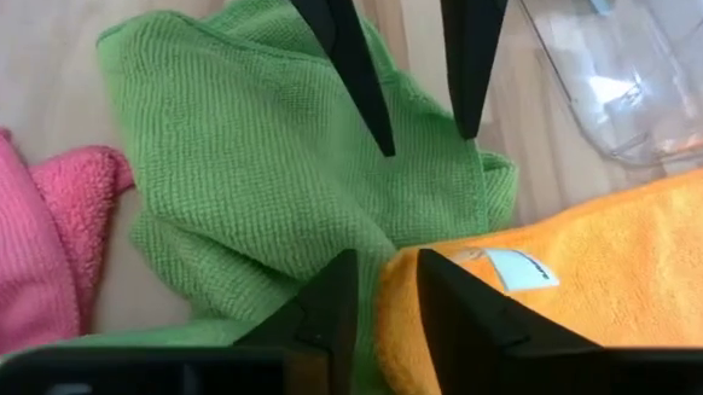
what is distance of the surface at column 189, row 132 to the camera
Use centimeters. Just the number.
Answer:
12.3
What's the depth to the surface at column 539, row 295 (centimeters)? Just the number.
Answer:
16.7
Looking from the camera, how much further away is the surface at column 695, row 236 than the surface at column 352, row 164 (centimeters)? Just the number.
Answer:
3.6
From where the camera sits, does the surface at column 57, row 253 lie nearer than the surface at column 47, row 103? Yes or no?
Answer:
yes
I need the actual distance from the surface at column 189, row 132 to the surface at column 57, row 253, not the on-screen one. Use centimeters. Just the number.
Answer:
6.3
